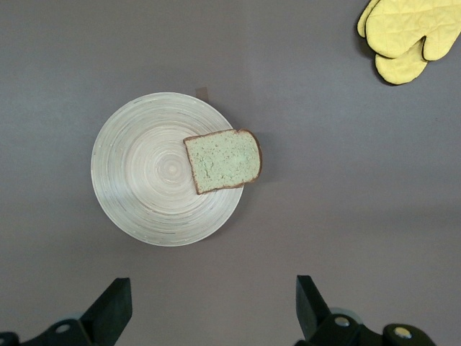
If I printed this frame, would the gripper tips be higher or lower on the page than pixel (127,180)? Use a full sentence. In the frame, the gripper tips appear lower than pixel (127,180).
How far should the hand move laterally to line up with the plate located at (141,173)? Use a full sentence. The arm's lateral step to align the jaws with the plate located at (141,173) is 0.177 m left.
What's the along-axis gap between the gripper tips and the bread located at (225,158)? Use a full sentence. Along where the gripper points, the separation between its tips and the bread located at (225,158) is 0.370 m.
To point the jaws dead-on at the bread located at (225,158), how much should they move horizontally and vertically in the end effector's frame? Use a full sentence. Aligning the claw with the bread located at (225,158) in the tool frame takes 0.005 m left and 0.064 m up.
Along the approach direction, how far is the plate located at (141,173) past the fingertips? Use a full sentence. The along-axis distance from the fingertips to the plate located at (141,173) works out to 0.409 m.
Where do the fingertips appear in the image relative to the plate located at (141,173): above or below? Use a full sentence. In the image, the fingertips are below the plate located at (141,173).
